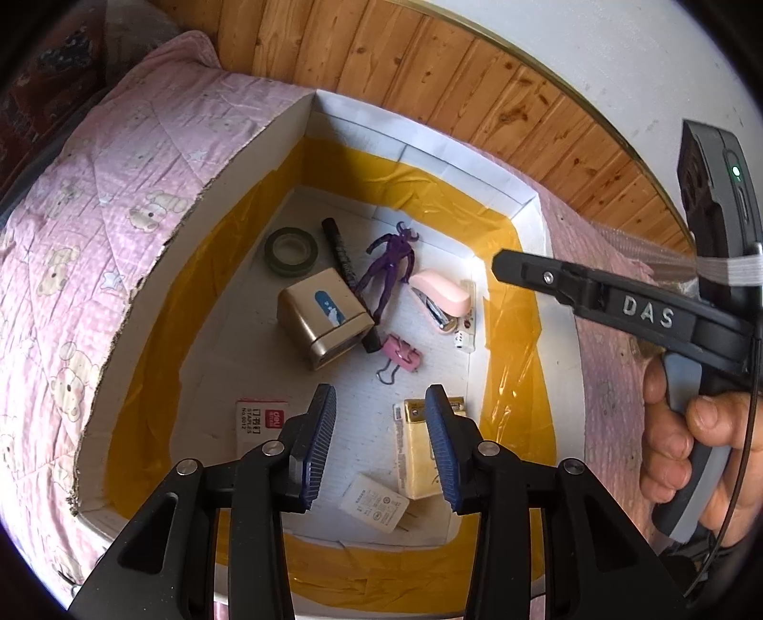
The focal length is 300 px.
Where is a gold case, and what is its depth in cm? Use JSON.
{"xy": [324, 317], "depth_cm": 18.6}
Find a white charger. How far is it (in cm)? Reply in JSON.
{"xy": [374, 503], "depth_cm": 18.0}
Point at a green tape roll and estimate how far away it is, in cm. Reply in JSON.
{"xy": [291, 249], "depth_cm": 24.6}
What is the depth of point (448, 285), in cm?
24.7
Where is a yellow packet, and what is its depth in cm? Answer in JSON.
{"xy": [414, 458], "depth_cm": 18.5}
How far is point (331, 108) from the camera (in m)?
0.196
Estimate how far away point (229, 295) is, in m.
0.202
